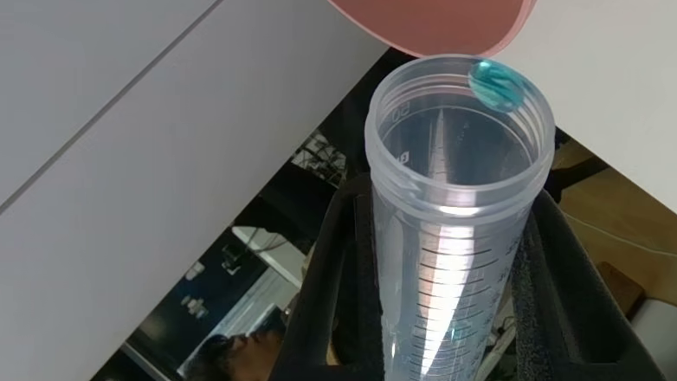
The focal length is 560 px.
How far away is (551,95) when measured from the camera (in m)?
0.346

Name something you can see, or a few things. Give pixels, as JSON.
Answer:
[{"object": "blue drop", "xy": [493, 86]}]

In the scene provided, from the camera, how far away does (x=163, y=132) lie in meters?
0.464

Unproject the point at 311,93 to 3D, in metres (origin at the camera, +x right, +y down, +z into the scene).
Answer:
(-0.029, -0.110, 0.651)

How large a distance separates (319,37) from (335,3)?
315 mm

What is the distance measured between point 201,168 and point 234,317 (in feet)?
7.369

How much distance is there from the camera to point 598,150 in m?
0.353

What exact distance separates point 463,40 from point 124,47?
0.232 m

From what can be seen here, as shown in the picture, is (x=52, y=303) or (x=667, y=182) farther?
(x=52, y=303)

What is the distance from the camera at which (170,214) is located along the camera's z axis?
56.0 centimetres

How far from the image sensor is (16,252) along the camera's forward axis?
41.6 cm

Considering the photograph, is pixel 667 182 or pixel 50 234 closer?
pixel 667 182

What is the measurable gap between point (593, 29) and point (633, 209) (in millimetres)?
1760

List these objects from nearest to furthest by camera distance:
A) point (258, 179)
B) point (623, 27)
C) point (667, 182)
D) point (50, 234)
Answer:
point (623, 27) → point (667, 182) → point (50, 234) → point (258, 179)

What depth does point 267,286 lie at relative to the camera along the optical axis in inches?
106.60

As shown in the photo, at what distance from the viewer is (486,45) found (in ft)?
0.707

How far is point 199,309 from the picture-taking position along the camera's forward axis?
105.83 inches

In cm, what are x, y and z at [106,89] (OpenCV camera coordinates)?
(-14.9, -6.5, 38.1)
